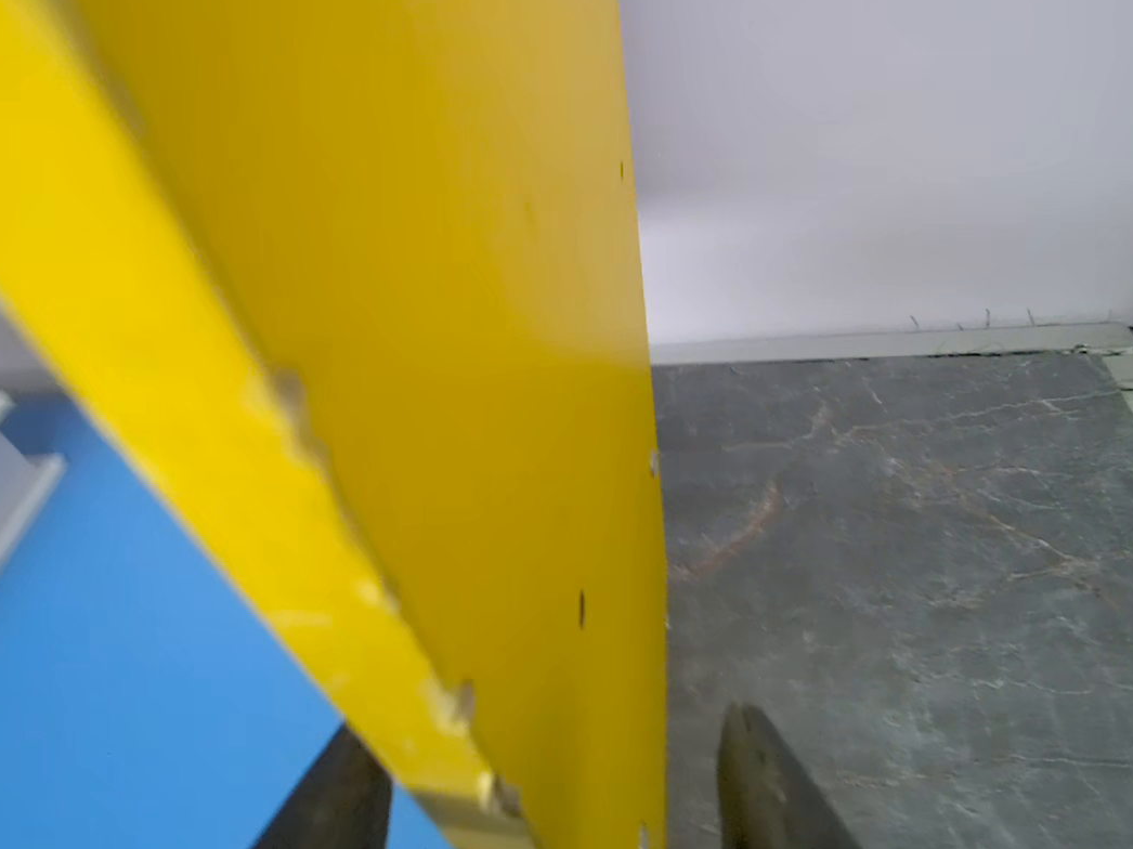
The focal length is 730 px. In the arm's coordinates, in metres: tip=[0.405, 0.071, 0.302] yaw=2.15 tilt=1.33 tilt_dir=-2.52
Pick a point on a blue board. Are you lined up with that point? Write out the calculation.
Blue board: pixel (103, 744)
Going straight down, the gripper lands at: (542, 750)
Offset right in the image ≈ -0.176 m
Offset up in the image ≈ 0.066 m
Image right, in the arm's axes = (cos(yaw), sin(yaw)) = (cos(2.15), sin(2.15)) = (-0.547, 0.837)
Image up, in the arm's axes = (-sin(yaw), cos(yaw)) = (-0.837, -0.547)
Move = offset right × image right + offset up × image up = -0.176 × (-0.547, 0.837) + 0.066 × (-0.837, -0.547) = (0.041, -0.183) m
New position = tip + move = (0.405, 0.071) + (0.041, -0.183) = (0.446, -0.112) m
Length of the move = √(0.041² + (-0.183)²) = 0.188 m
Lined up (within 0.02 m)? 0.188 ≥ 0.02, so no
